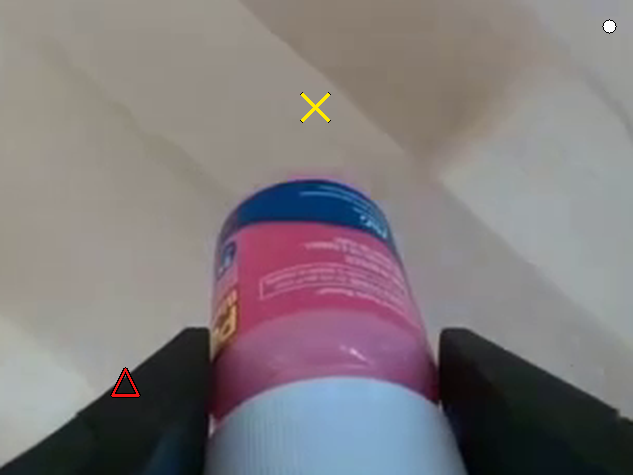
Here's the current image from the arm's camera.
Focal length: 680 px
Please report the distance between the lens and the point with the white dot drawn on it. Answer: 18.1 cm.
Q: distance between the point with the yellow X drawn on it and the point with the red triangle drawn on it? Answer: 13.3 cm.
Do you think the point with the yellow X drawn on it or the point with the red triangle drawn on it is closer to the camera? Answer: The point with the red triangle drawn on it.
